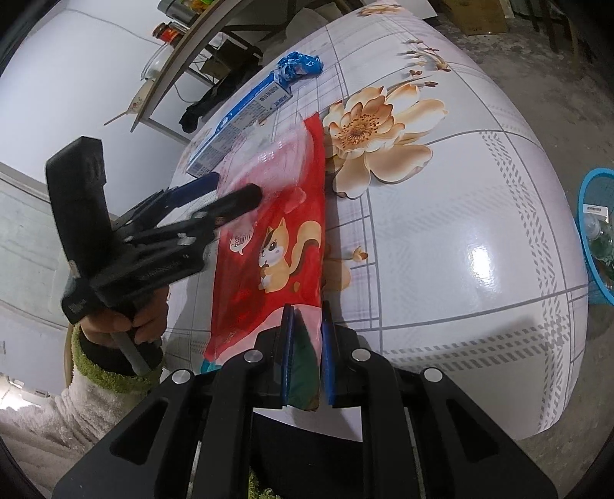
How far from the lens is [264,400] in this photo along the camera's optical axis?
0.063 metres

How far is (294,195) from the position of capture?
0.524ft

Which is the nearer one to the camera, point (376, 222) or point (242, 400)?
point (242, 400)

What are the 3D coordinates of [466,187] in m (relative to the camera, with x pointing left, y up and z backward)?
(-0.083, 0.035, -0.097)

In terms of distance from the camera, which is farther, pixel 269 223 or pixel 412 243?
pixel 269 223

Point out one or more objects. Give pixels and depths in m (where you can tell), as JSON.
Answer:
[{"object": "flower-patterned table", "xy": [460, 215], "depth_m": 0.096}, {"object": "blue basket", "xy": [595, 230]}, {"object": "red snack bag", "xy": [284, 245], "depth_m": 0.156}]

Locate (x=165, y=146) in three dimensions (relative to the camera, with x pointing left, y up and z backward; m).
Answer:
(0.976, 0.763, -1.330)

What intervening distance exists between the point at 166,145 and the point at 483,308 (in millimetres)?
1818

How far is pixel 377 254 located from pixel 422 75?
154mm

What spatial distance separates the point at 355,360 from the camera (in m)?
0.074

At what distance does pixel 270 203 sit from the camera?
0.177 m

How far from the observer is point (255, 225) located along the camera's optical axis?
18.7 centimetres

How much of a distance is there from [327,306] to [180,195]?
6.90 inches

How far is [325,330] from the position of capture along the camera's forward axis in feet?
0.311

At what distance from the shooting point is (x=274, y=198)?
0.570ft

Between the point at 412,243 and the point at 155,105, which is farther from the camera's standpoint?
the point at 155,105

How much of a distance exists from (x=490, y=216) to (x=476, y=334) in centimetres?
5.5

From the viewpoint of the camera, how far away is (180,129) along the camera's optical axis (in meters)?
1.093
